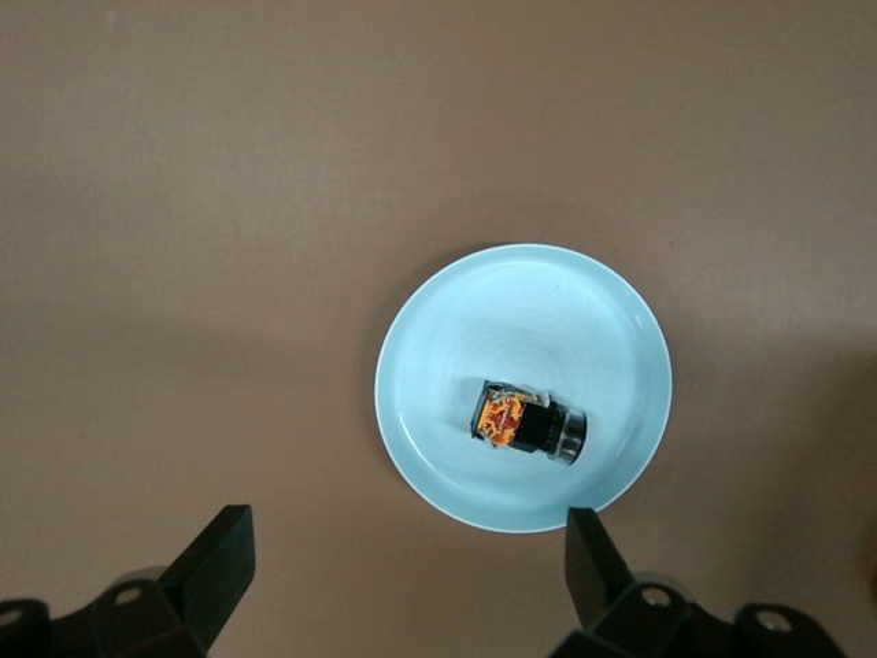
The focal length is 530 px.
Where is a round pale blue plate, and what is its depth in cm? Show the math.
Position in the image: (535, 315)
Edges: (376, 388), (670, 388)
Size in pixels = 670 - 376 = 294 px
Actual size ≈ 18.5 cm
Distance = focal length * actual size / size in pixels = 530 * 18.5 / 294 = 33.4 cm
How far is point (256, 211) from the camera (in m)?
0.330
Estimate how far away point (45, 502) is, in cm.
35.6
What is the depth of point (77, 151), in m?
0.323
